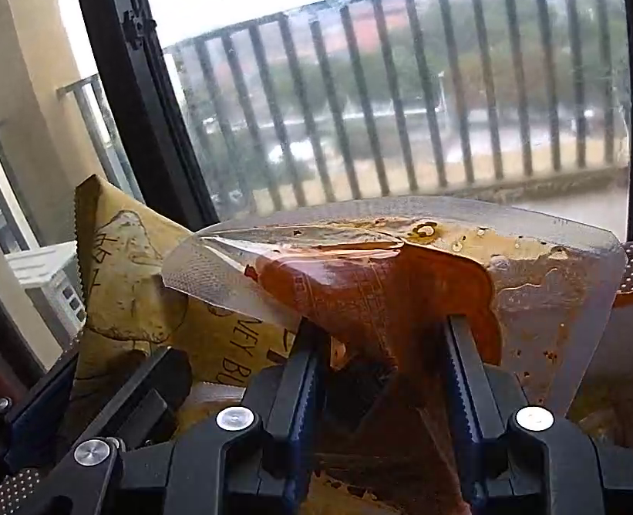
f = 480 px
(1) Which of the two, the spot at <113, 106> or the spot at <396, 254>, is further from the camera?
A. the spot at <113, 106>
B. the spot at <396, 254>
Solution: A
(2) Where along the depth axis is the spot at <286, 61>, counting from the camera?
A. 1400 mm
B. 650 mm
Solution: B
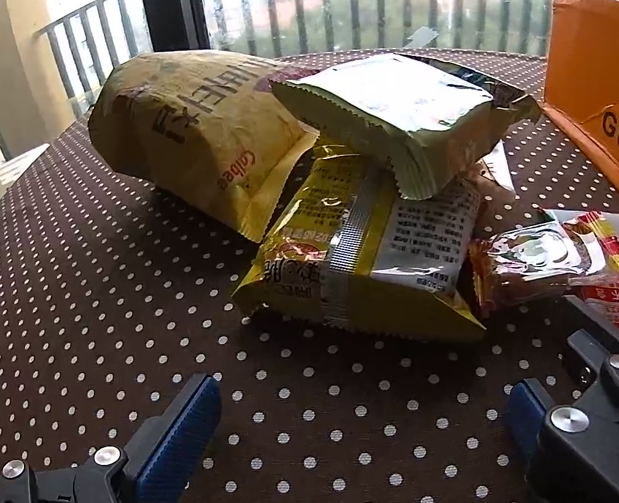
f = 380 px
(3) Which of the two, the spot at <457, 315> or the spot at <600, 335>, is further from the camera?
A. the spot at <600, 335>
B. the spot at <457, 315>
Solution: B
(4) Where along the depth axis is the spot at <507, 86>, counting from the camera?
A. 272 mm
B. 51 mm
C. 155 mm
D. 89 mm
Solution: C
